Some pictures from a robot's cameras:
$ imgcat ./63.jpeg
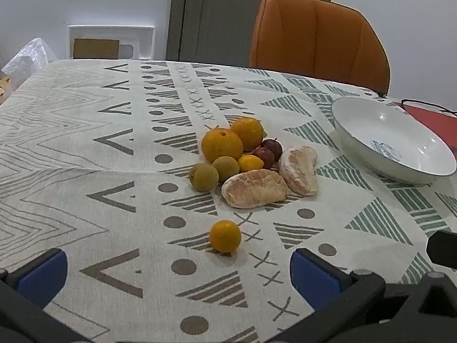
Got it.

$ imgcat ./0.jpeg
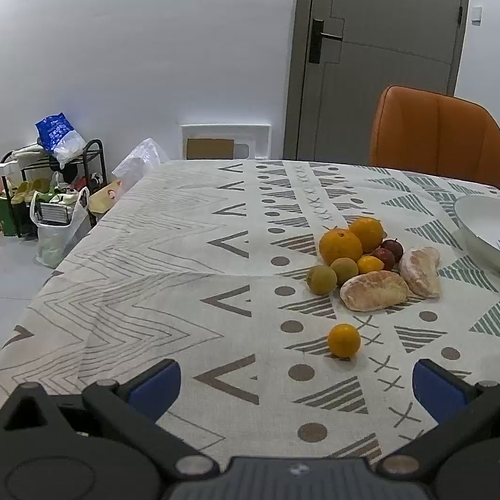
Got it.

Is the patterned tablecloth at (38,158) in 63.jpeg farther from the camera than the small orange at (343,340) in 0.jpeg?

Yes.

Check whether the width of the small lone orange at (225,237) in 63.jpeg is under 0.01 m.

No.

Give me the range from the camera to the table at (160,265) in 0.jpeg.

0.328 m.

